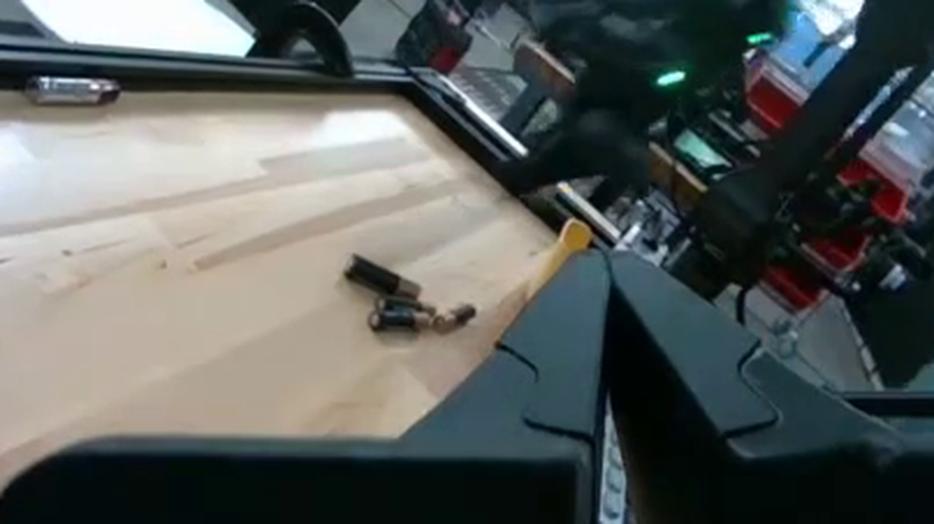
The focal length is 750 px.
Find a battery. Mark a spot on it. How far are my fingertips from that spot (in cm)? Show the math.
Where the fingertips would meet: at (613, 289), depth ~ 11.0 cm
Battery: at (56, 91), depth ~ 39.8 cm
Ahead = object depth - fingertip depth = 39.8 - 11.0 = 28.8 cm
Right of the fingertips ~ -27.1 cm
Down from the fingertips ~ -5.5 cm
Total distance = sqrt(ahead**2 + right**2 + down**2) = sqrt(28.8**2 + (-27.1)**2 + (-5.5)**2) = 39.9 cm
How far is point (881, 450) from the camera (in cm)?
3.8
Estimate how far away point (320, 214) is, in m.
0.50
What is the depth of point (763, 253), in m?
0.72
